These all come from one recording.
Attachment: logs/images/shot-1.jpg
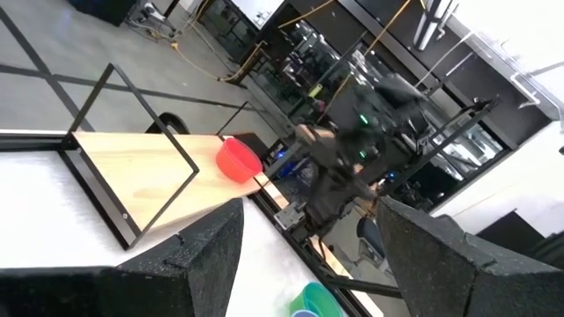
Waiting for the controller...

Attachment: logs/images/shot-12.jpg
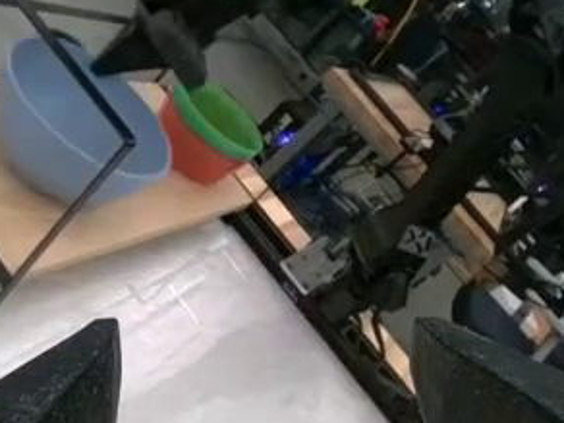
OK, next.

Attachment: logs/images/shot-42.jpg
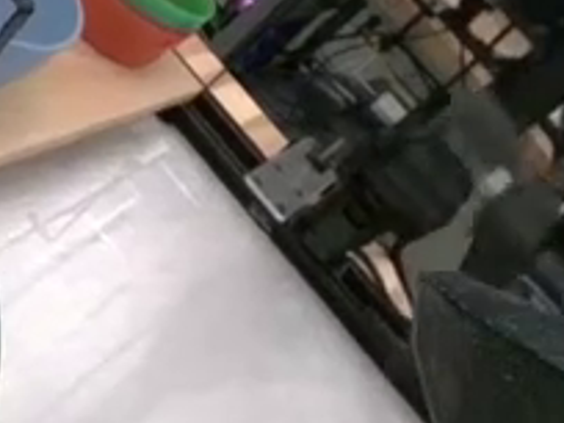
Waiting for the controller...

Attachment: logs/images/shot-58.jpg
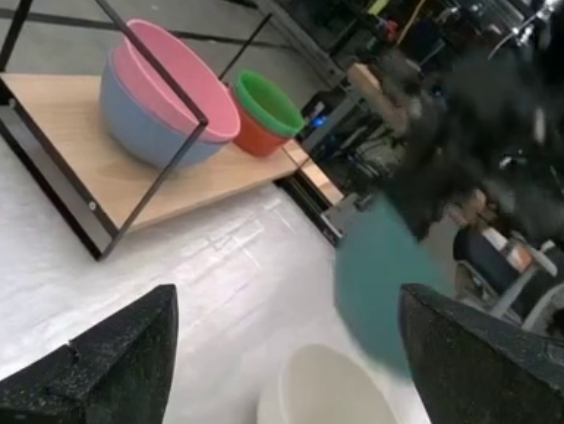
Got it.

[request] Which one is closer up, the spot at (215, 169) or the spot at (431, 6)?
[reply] Closer: the spot at (215, 169)
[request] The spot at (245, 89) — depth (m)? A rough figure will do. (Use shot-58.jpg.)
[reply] The spot at (245, 89) sits about 0.7 metres away.
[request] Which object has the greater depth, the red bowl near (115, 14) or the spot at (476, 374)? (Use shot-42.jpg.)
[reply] I'd go with the red bowl near (115, 14).
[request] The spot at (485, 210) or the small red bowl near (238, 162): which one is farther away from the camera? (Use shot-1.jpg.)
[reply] It's the spot at (485, 210).
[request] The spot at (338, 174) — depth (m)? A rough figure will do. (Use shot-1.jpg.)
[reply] 0.5 metres, roughly.
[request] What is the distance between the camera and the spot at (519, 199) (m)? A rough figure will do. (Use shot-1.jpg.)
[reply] The depth is 3.5 metres.
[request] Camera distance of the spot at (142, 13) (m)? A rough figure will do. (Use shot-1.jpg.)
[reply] Around 3.6 metres.
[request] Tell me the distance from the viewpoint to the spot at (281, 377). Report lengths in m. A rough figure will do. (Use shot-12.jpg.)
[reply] Close to 0.7 metres.
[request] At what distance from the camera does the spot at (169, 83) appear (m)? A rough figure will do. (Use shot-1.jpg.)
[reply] Depth: 3.2 metres.
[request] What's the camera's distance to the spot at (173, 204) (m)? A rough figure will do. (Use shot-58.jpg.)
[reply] Somewhere near 0.5 metres.
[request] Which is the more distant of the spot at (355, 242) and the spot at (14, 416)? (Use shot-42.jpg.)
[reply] It's the spot at (355, 242).
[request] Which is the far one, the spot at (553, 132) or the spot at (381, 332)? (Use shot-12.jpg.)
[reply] That would be the spot at (381, 332).
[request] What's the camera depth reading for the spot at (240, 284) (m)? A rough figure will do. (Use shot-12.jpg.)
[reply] I'd say 0.7 metres.
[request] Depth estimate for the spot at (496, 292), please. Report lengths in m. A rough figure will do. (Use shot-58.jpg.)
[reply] I'd say 2.4 metres.
